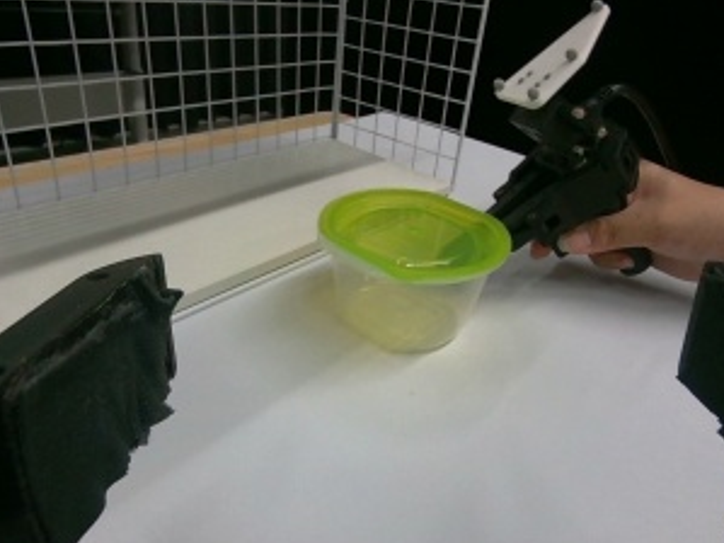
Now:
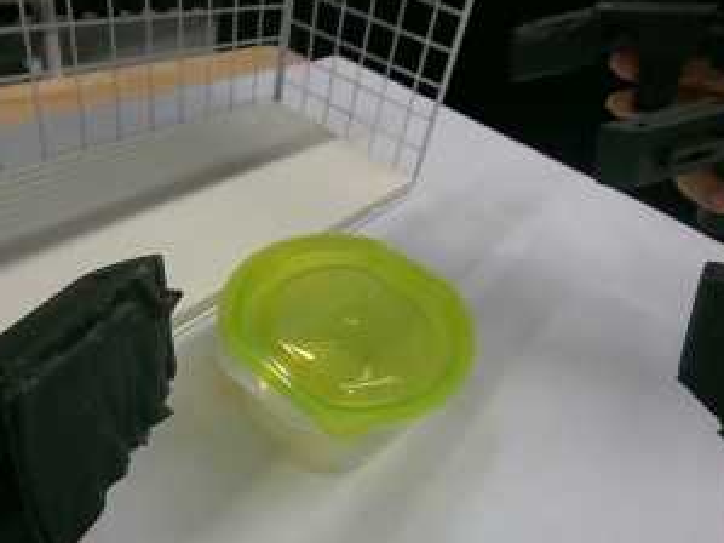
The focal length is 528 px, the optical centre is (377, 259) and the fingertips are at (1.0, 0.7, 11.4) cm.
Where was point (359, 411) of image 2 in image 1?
[422, 270]
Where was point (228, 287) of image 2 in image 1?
[321, 219]
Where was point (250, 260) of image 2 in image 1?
[331, 204]
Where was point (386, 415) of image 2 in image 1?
[443, 273]
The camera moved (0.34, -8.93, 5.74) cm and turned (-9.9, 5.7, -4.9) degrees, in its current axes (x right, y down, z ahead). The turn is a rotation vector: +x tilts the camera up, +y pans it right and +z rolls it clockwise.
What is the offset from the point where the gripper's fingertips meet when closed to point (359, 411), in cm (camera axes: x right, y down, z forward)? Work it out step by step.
Match in image 1: (422, 270)
Lens distortion: small
With the camera's turn undone = (422, 270) rotated by (9.9, -5.7, 4.9) degrees = (372, 180)
Parallax in y = 180 - 411 = -231 px
Pixels from centre = 180 - 259 = -79 px
Depth = (focal length · move down - pixels from centre · move ahead) / parallax = (528 · (-8.93) - (-79) · 5.74) / (-231) = (-4715.04 - (-453.46)) / (-231) = -4261.58 / (-231) = 18.4 cm
Right of the camera = (x - centre x) · depth / focal length = (359 - 377) · 18.4 / 528 = -0.6 cm
Down from the camera = (y - centre y) · depth / focal length = (411 - 259) · 18.4 / 528 = 5.3 cm
Offset = (right, down, depth) - fingertips = (-0.6, 5.3, 18.4) - (1.0, 0.7, 11.4) = (-1.6, 4.6, 7.0) cm
Would closing now pinch that exact spot? no
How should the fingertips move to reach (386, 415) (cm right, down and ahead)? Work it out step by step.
Match in image 1: (443, 273)
Lens distortion: small
With the camera's turn undone = (443, 273) rotated by (9.9, -5.7, 4.9) degrees = (393, 185)
Parallax in y = 185 - 415 = -230 px
Pixels from centre = 185 - 259 = -74 px
Depth = (focal length · move down - pixels from centre · move ahead) / parallax = (528 · (-8.93) - (-74) · 5.74) / (-230) = (-4715.04 - (-424.76)) / (-230) = -4290.28 / (-230) = 18.7 cm
Right of the camera = (x - centre x) · depth / focal length = (386 - 377) · 18.7 / 528 = 0.3 cm
Down from the camera = (y - centre y) · depth / focal length = (415 - 259) · 18.7 / 528 = 5.5 cm
Offset = (right, down, depth) - fingertips = (0.3, 5.5, 18.7) - (1.0, 0.7, 11.4) = (-0.7, 4.8, 7.3) cm
Would closing now pinch that exact spot? no
